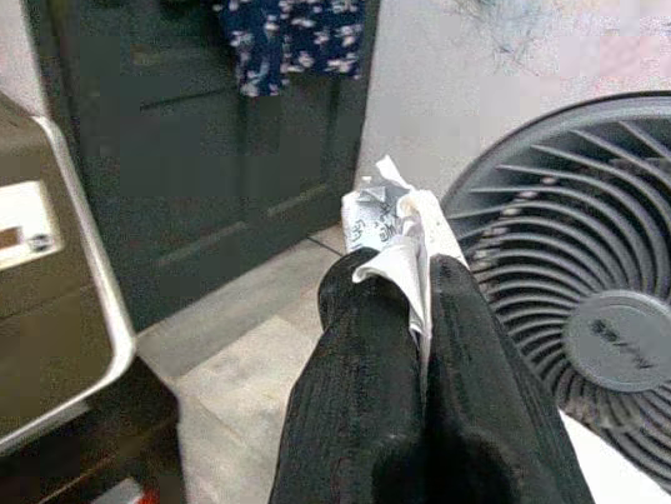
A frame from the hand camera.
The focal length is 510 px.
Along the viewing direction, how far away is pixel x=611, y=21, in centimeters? About 95.3 centimeters
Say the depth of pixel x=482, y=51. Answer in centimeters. About 112.4 centimeters
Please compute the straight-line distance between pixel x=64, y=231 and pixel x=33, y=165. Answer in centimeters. About 4.8 centimeters
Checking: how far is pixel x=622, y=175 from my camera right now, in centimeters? About 25.2 centimeters
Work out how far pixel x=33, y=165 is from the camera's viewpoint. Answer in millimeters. About 340 millimeters
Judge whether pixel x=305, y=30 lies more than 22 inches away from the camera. Yep
